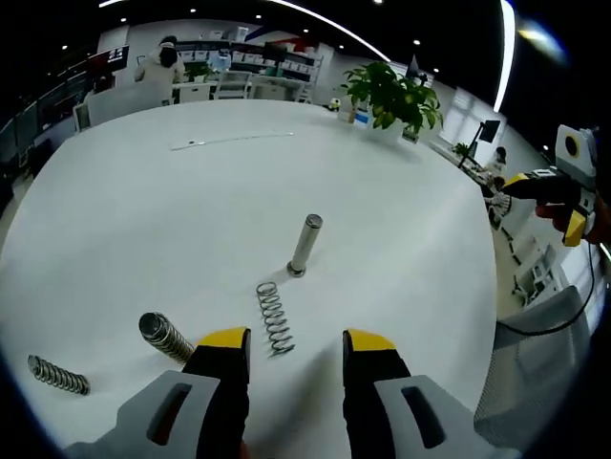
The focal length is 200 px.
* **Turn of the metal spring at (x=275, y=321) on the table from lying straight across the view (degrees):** 71 degrees
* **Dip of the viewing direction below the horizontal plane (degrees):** 40 degrees
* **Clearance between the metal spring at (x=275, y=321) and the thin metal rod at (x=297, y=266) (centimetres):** 1.9cm
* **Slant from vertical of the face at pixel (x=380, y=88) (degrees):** 5 degrees
